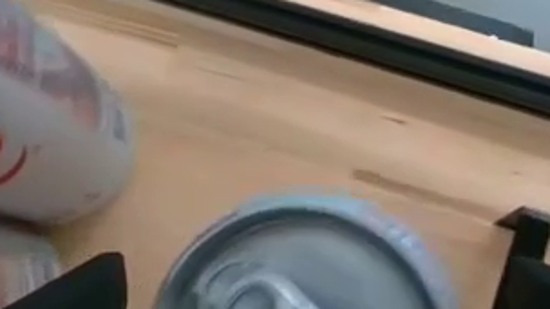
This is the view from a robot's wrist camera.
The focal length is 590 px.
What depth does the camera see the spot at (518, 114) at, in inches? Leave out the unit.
14.7
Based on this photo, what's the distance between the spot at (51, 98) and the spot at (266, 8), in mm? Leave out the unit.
247
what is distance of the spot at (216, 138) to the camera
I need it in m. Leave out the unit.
0.396
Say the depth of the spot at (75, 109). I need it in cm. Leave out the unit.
18.6
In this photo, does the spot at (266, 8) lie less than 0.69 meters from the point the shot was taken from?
yes
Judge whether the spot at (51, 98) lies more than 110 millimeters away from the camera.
yes
